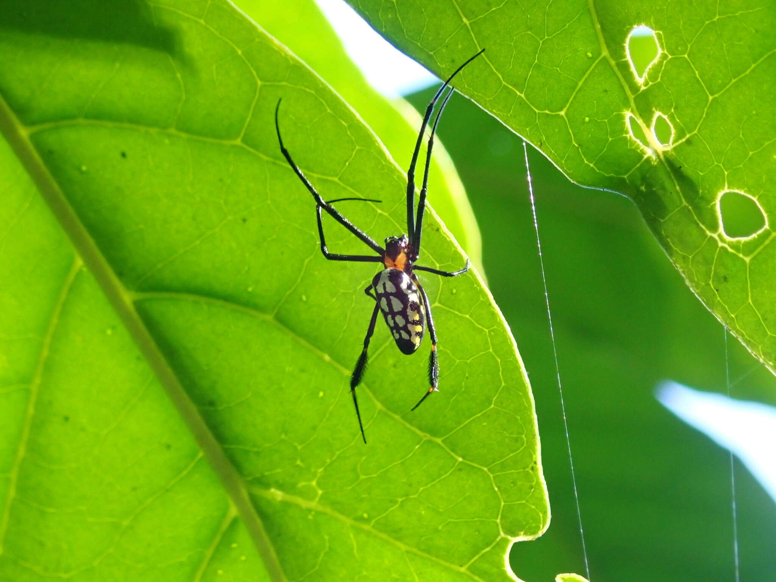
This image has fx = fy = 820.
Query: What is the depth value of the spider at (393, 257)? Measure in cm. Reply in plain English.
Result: The photo places the spider at (393, 257) at a depth of 22.9 cm.
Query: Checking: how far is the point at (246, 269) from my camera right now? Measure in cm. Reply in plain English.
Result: From the viewpoint of this photo, the point at (246, 269) is 17.1 cm away.
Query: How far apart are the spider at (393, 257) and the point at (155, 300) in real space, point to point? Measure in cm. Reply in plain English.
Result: The estimated distance from the point at (155, 300) to the spider at (393, 257) is 8.0 cm.
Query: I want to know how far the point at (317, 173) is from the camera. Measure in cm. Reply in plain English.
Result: In camera coordinates, the point at (317, 173) has a depth of 17.1 cm.
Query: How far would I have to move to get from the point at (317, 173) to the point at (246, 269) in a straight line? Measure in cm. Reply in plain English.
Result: The estimated distance from the point at (246, 269) to the point at (317, 173) is 2.5 cm.
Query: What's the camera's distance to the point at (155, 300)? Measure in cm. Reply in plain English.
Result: The distance from the camera to the point at (155, 300) is 16.5 cm.
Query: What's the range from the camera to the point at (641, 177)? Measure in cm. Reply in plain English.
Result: The point at (641, 177) appears at a camera distance of 16.9 cm.
